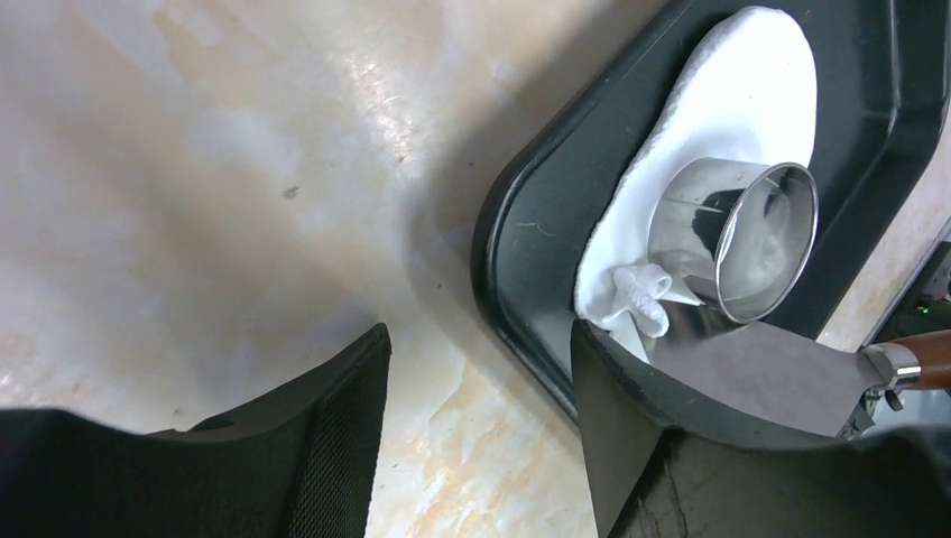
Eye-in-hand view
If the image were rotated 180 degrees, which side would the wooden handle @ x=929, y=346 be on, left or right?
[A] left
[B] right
A
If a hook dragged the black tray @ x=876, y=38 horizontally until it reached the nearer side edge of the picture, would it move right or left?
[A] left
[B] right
B
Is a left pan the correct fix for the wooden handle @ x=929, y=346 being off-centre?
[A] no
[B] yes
A
